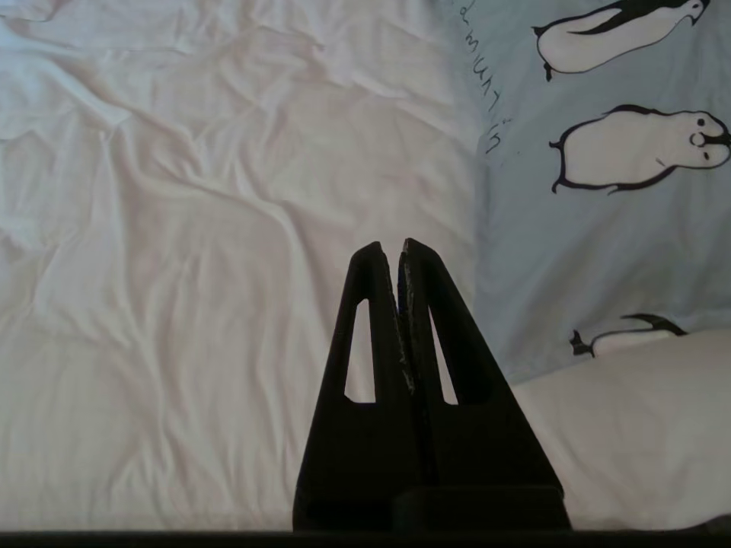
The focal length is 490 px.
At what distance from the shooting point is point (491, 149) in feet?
1.424

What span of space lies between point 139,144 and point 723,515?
2.178 ft

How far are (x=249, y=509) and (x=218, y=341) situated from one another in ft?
0.476

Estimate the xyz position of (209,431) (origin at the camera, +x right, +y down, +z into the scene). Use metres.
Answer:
(-0.133, 0.135, 0.416)

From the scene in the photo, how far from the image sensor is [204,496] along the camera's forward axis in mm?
406

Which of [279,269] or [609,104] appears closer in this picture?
[609,104]

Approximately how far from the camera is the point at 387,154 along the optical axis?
1.732 ft

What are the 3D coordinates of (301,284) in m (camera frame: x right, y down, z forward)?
(-0.061, 0.010, 0.463)

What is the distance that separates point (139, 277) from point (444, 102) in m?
0.377

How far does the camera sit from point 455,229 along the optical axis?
476 mm

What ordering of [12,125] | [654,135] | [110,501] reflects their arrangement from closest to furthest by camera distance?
[654,135], [110,501], [12,125]

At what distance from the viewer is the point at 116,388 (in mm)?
434

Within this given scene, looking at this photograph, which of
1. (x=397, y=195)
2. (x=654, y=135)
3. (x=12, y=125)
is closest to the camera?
(x=654, y=135)

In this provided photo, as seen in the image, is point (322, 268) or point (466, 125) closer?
point (322, 268)

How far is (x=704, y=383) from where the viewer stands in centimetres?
40.2

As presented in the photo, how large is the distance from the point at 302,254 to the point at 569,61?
28.4 centimetres

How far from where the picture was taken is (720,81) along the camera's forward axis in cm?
33.5

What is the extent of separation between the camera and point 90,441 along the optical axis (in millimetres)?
419

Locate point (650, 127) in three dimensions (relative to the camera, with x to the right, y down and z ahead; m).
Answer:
(0.196, -0.101, 0.339)

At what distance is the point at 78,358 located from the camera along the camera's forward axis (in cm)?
44.8

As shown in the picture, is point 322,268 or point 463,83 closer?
point 322,268

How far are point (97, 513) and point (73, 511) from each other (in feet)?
0.068

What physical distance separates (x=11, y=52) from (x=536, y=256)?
0.734m
